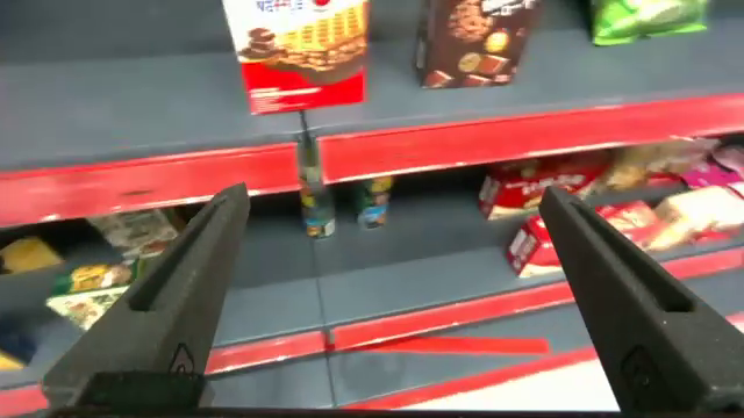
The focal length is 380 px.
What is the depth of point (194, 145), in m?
0.31
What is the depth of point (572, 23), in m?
0.49
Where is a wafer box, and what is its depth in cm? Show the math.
Location: (305, 47)
Edge pixels: (237, 57), (365, 57)
Size in pixels = 365 - 237 = 128 px
True size: about 10.6 cm
Depth = focal length * true size / size in pixels = 380 * 10.6 / 128 = 31.5 cm
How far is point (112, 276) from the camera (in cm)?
51.5
